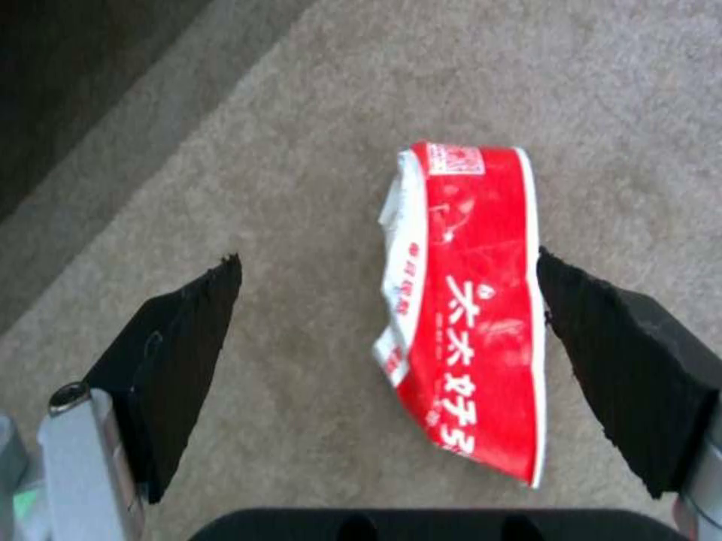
Q1. In terms of distance from the camera, does the surface at <639, 151> exceed the surface at <295, 150>? Yes or no?
A1. No.

Q2. In terms of distance from the camera, does the surface at <395, 261> exceed the surface at <436, 140>? Yes or no?
A2. No.

Q3. In terms of distance from the camera, does the surface at <115, 89> exceed the surface at <62, 261>? Yes or no?
A3. Yes.

